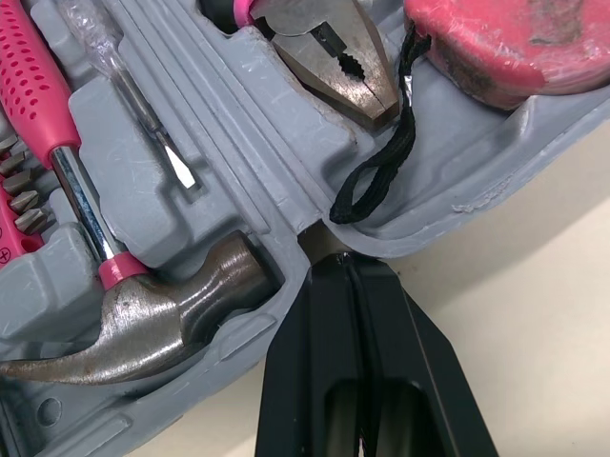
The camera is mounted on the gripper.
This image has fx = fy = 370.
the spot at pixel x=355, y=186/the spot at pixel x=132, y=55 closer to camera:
the spot at pixel x=355, y=186
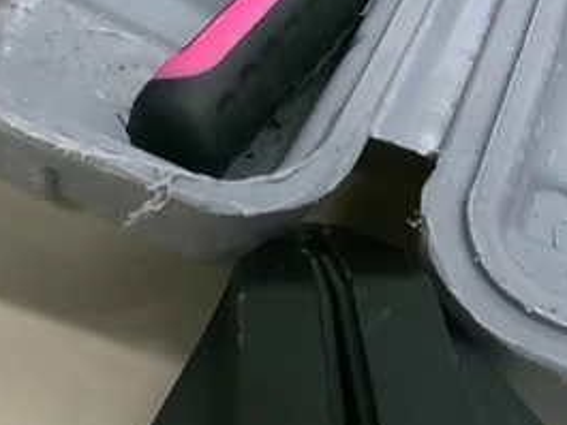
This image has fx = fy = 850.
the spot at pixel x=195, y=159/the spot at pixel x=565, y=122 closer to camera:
the spot at pixel x=195, y=159
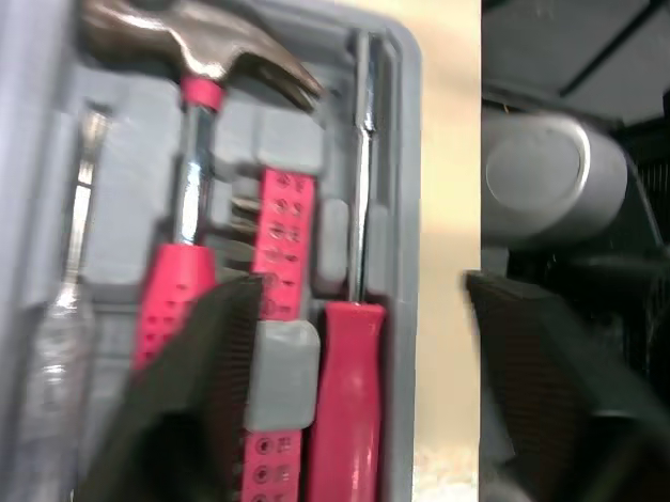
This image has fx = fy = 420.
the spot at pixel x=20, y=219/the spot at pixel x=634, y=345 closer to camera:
the spot at pixel x=20, y=219
